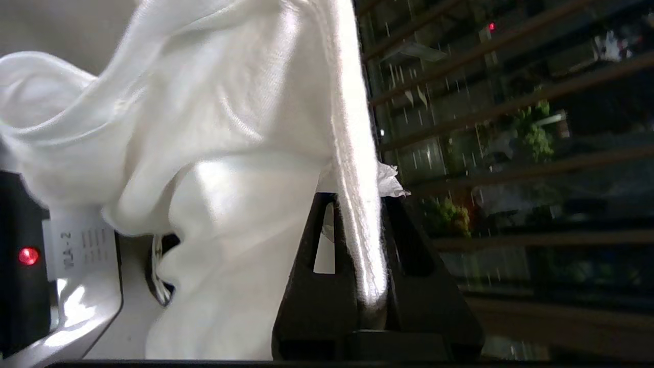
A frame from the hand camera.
Query: Give the depth of point [567, 205] relative to the camera. Give it in millimeters.
Result: 608 mm
Query: I want to know how far point [628, 257] is from the camera. Give it in millimeters.
Result: 546 mm
Query: What's the range from the camera to point [474, 200] in millimeters?
Result: 736 mm
Query: Point [448, 98]: less than 2000 mm from camera? Write 1 for yes and 0 for no.
Result: 1
Query: How much is the distance from point [551, 316] to point [474, 200] in millimeters?
Result: 261 mm
Query: Between point [394, 106] and point [551, 316], which is at greater depth?
Result: point [394, 106]
Query: What is the depth value of point [591, 274] in millimeters?
Result: 583 mm
Query: Find the distance between point [394, 106] and point [567, 205]. Give it in millimeters.
Result: 457 mm
